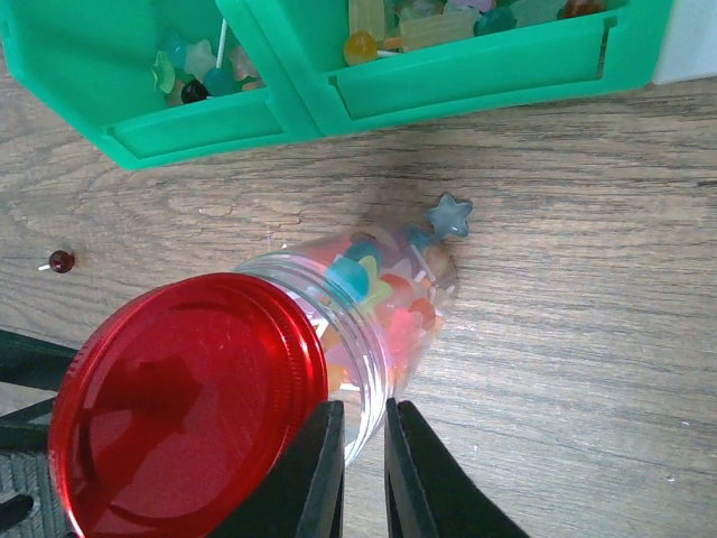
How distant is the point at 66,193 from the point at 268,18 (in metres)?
0.24

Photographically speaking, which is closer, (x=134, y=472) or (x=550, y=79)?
(x=134, y=472)

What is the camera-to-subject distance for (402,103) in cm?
16.8

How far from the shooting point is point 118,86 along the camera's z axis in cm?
22.0

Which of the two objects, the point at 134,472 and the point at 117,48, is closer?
the point at 134,472

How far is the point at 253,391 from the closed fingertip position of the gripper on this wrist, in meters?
0.03

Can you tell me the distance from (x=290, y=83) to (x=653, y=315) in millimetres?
176

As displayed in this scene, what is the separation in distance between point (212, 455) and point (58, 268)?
278 millimetres

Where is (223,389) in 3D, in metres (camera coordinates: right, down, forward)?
(-0.029, 0.027, 0.097)

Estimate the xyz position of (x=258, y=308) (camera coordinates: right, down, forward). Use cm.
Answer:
(-2.2, 0.9, 9.9)

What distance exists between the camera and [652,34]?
0.419 ft

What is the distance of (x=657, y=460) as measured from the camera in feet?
0.63

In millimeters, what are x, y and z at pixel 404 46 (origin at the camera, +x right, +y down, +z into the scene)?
(20, -92, 179)

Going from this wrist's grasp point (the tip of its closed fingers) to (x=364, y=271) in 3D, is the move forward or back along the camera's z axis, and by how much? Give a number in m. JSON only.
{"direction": "forward", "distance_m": 0.043}

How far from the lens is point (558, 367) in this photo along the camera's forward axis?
201 millimetres

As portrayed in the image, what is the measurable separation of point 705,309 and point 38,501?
0.23 m

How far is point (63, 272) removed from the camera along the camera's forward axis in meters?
0.31

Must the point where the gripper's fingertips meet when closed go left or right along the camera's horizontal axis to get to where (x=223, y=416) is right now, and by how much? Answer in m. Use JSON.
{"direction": "left", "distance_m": 0.031}

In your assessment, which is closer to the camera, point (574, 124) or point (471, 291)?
point (574, 124)

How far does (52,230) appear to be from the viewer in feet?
1.03

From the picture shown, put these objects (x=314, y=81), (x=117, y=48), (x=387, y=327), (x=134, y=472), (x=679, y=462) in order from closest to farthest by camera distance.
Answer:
(x=134, y=472)
(x=387, y=327)
(x=314, y=81)
(x=679, y=462)
(x=117, y=48)

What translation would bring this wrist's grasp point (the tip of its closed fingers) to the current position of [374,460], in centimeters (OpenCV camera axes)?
(0.9, 7.5, 15.3)

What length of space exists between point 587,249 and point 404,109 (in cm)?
9.8

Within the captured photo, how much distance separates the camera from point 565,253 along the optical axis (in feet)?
0.62

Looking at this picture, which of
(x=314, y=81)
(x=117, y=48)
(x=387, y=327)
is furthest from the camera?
(x=117, y=48)

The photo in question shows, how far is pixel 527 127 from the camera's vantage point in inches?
7.34

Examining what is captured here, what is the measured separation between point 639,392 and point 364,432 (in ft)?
0.47
